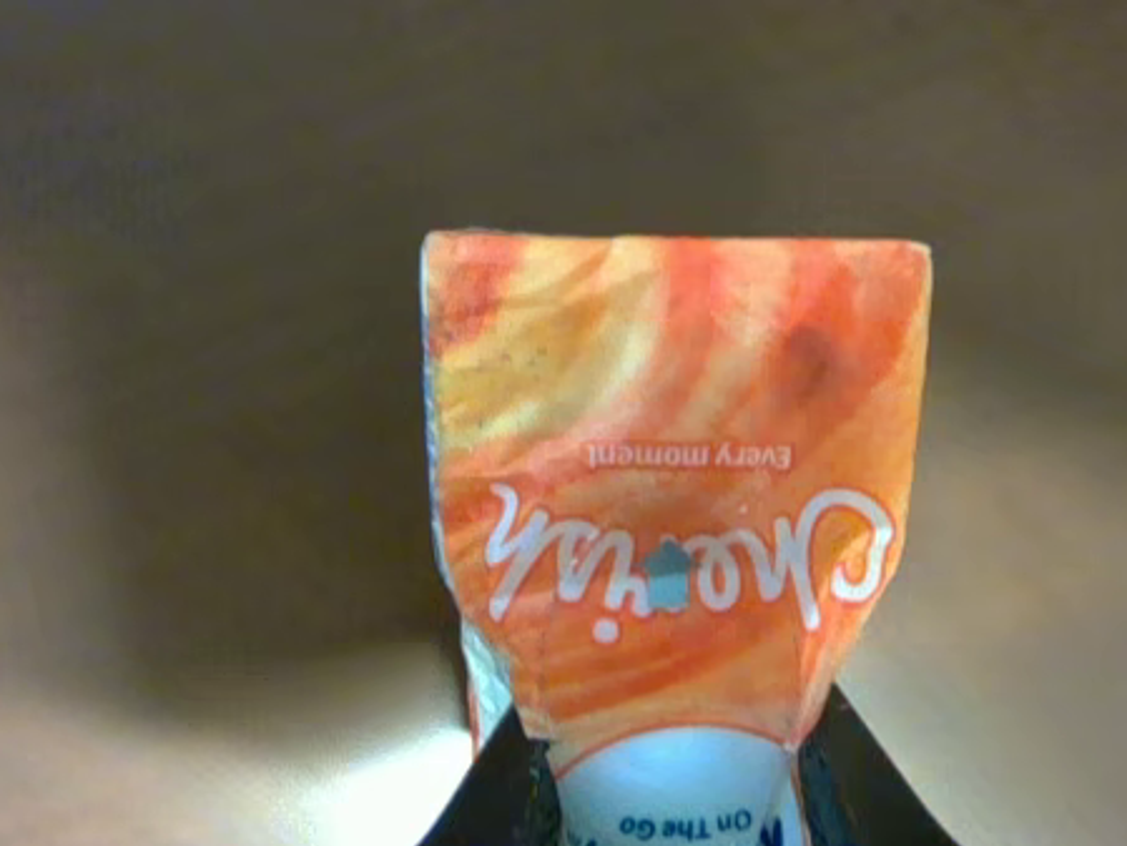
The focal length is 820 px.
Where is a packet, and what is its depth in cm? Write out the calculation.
Location: (673, 377)
Edges: (441, 564), (892, 574)
Size in the image = √((892 - 441)² + (574 - 564)²) = 451 px
Physical size ≈ 4.2 cm
Depth = focal length × physical size / size in the image = 820 × 4.2 / 451 = 7.6 cm
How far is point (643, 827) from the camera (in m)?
0.071
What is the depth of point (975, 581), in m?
0.127
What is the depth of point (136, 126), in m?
0.095
